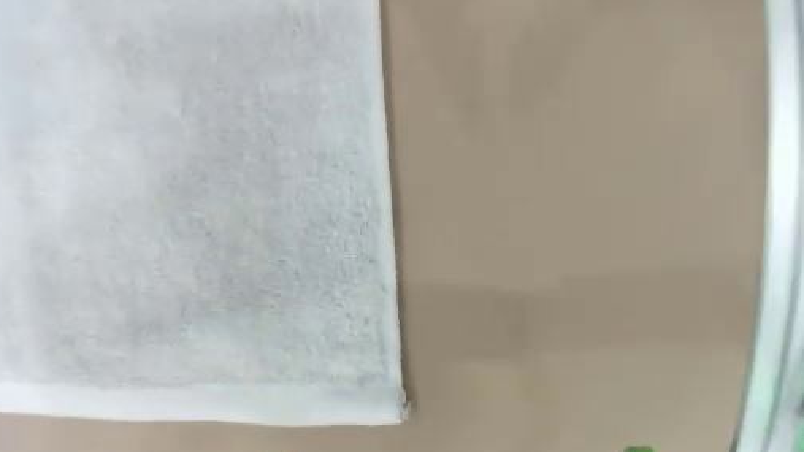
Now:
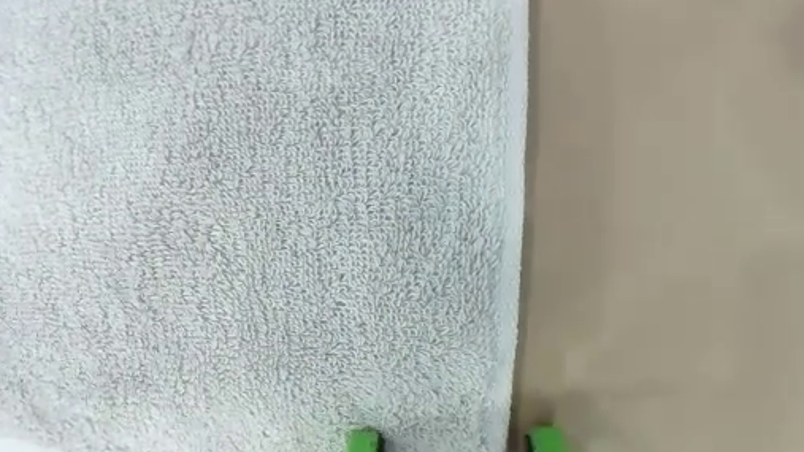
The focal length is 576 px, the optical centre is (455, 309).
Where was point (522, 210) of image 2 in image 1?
[388, 191]
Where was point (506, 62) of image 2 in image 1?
[369, 100]
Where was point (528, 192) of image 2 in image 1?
[391, 180]
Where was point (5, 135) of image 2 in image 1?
[59, 165]
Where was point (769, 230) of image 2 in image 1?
[564, 189]
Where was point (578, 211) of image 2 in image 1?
[423, 189]
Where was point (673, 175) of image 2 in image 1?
[485, 159]
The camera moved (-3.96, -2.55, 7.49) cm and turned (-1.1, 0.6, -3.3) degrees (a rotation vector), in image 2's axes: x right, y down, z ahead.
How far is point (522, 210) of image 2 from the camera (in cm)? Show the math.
Match in image 1: (388, 191)
Lens distortion: small
Without the rotation = (388, 191) rotated by (1.1, -0.6, 3.3) degrees = (389, 175)
Disparity in x = 389 - 522 = -133 px
Pixels from centre = 389 - 455 = -66 px
Depth = (focal length · move right - pixels from centre · move ahead) / disparity = (576 · (-3.96) - (-66) · 7.49) / (-133) = (-2280.96 - (-494.34)) / (-133) = -1786.62 / (-133) = 13.4 cm
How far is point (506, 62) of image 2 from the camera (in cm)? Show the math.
Match in image 1: (369, 100)
Lens distortion: too large to triangulate
Depth by eye ≈ 11.9 cm
